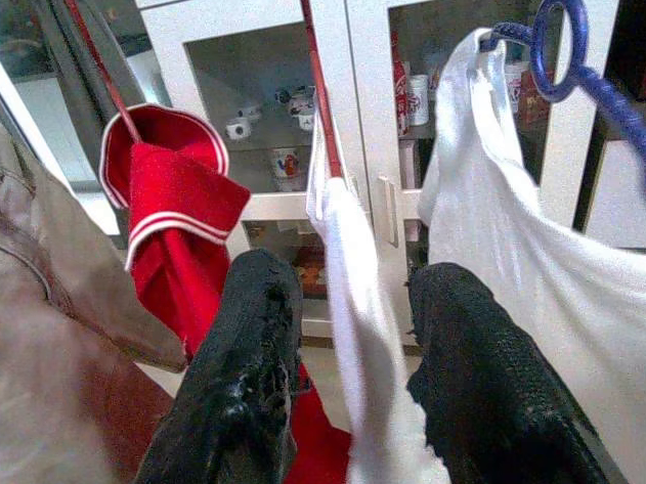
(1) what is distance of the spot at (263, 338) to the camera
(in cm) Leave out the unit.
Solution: 7
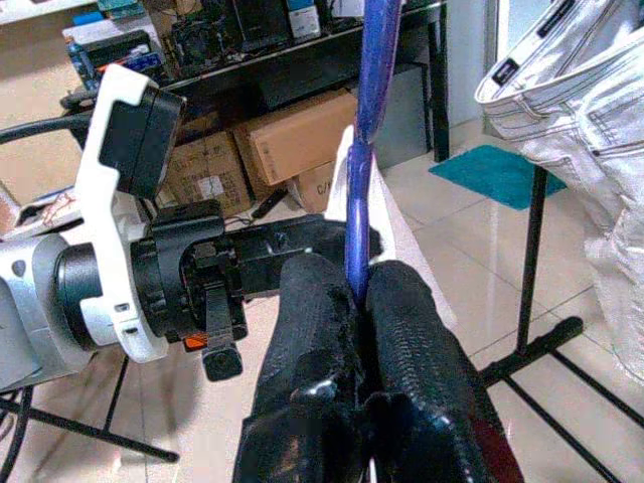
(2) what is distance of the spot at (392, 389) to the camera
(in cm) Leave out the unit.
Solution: 6
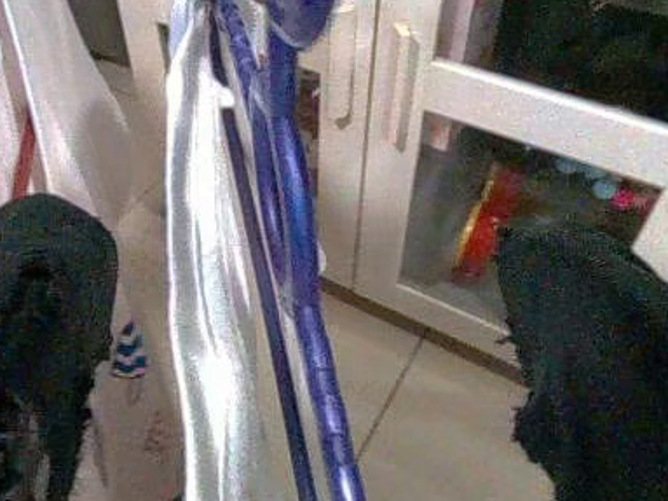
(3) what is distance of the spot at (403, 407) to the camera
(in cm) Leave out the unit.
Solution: 103
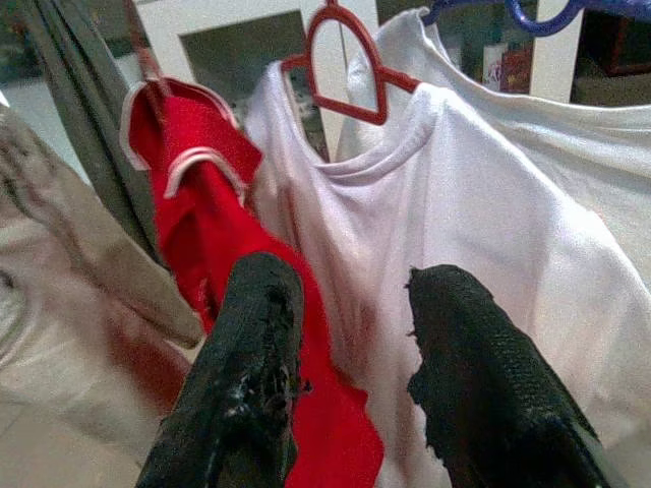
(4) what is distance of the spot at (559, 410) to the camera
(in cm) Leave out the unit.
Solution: 6
